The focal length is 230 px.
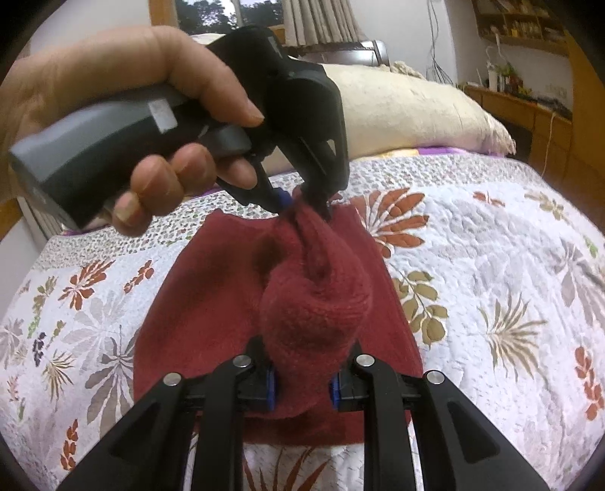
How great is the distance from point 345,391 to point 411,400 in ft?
0.081

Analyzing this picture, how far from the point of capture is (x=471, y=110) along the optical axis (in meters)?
0.396

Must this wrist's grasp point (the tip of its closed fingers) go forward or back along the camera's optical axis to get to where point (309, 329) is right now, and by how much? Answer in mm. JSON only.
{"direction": "back", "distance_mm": 57}

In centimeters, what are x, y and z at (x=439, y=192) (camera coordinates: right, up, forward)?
(20.6, 10.0, 29.9)

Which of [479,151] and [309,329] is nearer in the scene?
[309,329]

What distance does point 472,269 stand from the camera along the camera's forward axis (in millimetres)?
186

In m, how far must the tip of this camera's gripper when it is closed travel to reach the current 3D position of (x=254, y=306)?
0.075

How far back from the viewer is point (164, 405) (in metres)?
0.052

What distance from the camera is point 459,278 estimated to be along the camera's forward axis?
0.606ft

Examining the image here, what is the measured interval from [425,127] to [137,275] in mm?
654

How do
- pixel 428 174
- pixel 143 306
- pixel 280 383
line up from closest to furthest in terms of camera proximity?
pixel 280 383 < pixel 143 306 < pixel 428 174

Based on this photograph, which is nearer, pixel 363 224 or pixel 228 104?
pixel 228 104

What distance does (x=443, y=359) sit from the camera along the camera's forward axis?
0.138 metres

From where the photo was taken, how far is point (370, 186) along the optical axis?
356mm

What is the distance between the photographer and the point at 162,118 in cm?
7.6

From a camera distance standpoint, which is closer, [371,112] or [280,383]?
[280,383]

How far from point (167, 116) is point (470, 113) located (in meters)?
0.667

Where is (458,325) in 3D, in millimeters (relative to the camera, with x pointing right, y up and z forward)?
(128, -55, 153)

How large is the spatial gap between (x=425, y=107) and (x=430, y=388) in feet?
1.888

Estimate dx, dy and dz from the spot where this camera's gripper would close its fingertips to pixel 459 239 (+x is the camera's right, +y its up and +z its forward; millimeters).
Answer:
(173, 58, 87)

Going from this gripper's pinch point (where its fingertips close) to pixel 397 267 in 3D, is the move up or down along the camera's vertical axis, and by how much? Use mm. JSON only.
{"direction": "up", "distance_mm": 27}

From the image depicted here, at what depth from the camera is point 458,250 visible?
8.18 inches

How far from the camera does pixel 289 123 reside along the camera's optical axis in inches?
4.03

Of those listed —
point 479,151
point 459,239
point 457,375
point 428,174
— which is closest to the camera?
point 457,375

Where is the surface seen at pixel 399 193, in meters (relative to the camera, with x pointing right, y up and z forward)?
(0.144, 0.097, 0.315)

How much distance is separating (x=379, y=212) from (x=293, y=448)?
279 mm

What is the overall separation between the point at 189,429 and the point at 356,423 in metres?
0.113
